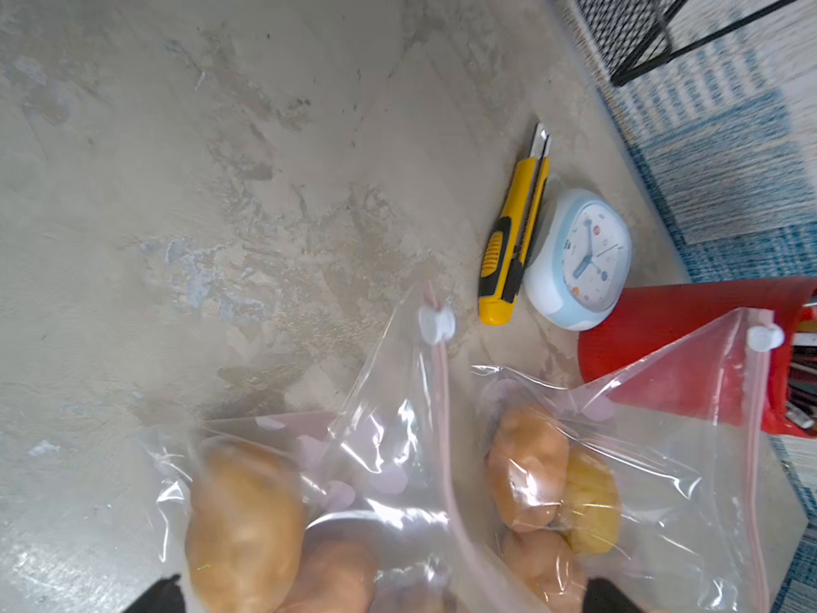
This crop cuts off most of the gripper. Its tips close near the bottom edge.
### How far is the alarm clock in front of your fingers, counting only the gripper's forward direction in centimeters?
Something like 28.7 centimeters.

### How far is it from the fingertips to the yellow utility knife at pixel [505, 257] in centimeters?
Approximately 28.9 centimeters.

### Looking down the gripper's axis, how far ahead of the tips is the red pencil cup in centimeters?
Around 26.5 centimeters forward.

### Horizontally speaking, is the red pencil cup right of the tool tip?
Yes.

